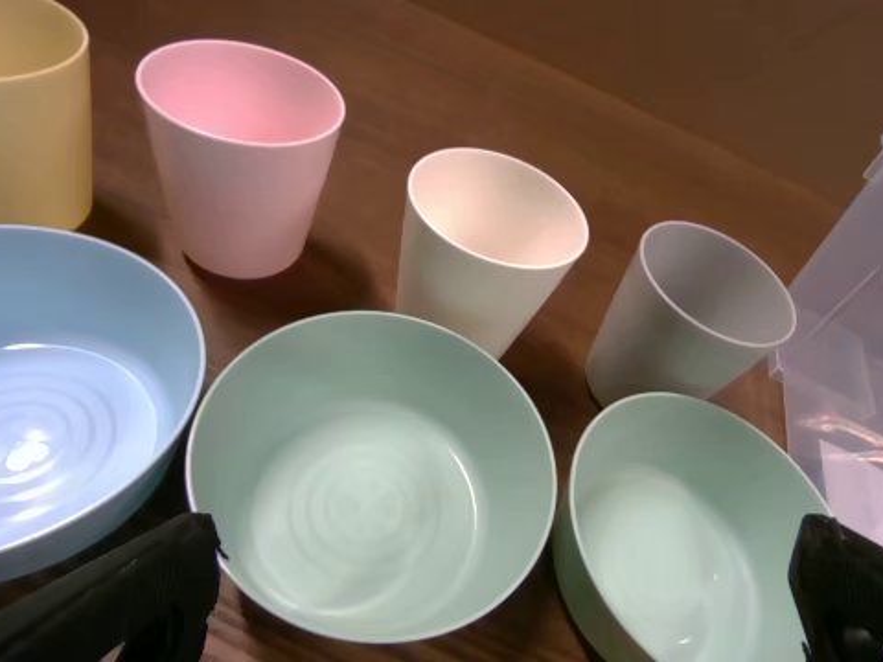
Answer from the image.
TCP to the yellow cup located at (6, 162) along tool axis (millimetres) ... 152
the yellow cup located at (6, 162) lateral offset from jaws (millimetres; count right as positive) ... -185
Wrist image vertical direction from the gripper's centerline for the yellow cup located at (6, 162) ... up
end effector approach offset of the bowl located at (63, 346) (millimetres) ... 129
side shift to align with the bowl located at (63, 346) (millimetres; use signs: + is right) ... -170
